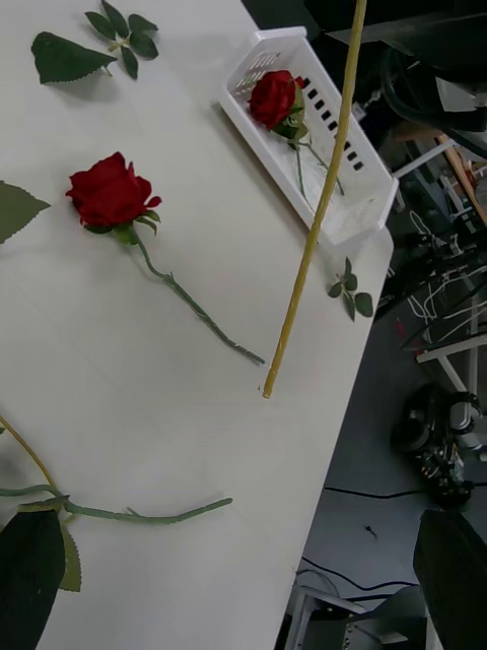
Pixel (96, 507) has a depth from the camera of thirty-three centimetres.
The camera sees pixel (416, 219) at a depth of three hundred ninety-nine centimetres.
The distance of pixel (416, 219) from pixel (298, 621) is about four hundred six centimetres.
